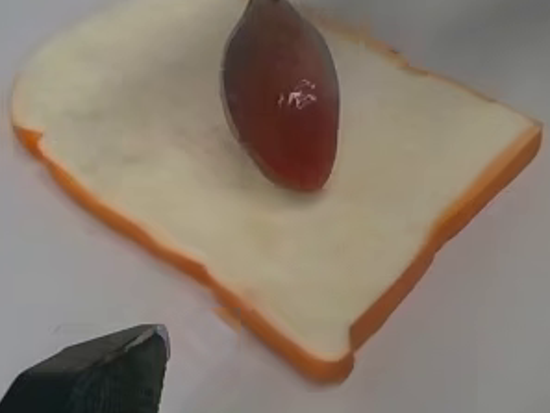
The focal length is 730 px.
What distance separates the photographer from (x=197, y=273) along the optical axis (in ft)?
0.618

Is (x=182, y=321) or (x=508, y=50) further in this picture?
(x=508, y=50)

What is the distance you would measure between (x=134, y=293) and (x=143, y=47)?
0.318 ft

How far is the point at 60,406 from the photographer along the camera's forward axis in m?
0.073

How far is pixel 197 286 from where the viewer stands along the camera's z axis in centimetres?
18.8

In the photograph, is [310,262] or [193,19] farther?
[193,19]

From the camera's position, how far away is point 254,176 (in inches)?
8.16

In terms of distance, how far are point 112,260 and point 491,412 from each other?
103mm

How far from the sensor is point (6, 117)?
0.757ft

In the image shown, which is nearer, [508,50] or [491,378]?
[491,378]

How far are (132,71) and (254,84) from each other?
0.208ft

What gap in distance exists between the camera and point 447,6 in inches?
11.20

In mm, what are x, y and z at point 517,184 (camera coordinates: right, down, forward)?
(74, -7, 219)

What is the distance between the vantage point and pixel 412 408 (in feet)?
0.541

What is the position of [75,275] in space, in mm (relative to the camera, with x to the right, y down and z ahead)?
(-50, 18, 190)

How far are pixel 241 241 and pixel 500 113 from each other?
93mm

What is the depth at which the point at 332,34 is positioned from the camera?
25.0 cm

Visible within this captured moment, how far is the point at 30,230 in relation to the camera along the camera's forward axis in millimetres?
200

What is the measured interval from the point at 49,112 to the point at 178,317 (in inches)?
3.26

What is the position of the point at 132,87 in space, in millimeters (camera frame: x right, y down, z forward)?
(-43, -36, 236)

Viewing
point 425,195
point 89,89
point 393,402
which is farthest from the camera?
point 89,89

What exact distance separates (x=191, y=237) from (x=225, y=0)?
4.25 inches

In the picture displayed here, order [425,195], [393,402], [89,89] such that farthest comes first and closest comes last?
[89,89], [425,195], [393,402]
